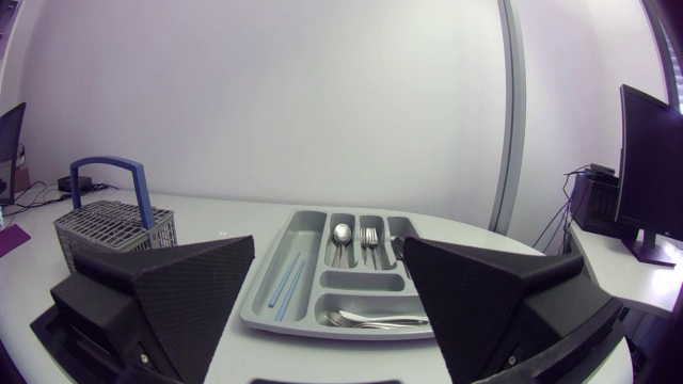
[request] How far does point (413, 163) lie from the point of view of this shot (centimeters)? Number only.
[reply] 80.5
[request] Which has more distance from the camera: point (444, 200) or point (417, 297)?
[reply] point (444, 200)
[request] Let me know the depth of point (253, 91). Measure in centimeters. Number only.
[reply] 73.8
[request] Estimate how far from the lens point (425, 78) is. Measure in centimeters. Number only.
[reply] 74.6
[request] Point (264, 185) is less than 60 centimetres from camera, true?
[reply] No.
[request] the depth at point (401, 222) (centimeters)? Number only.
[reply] 56.2
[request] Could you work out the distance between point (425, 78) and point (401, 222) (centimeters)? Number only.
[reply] 51.4
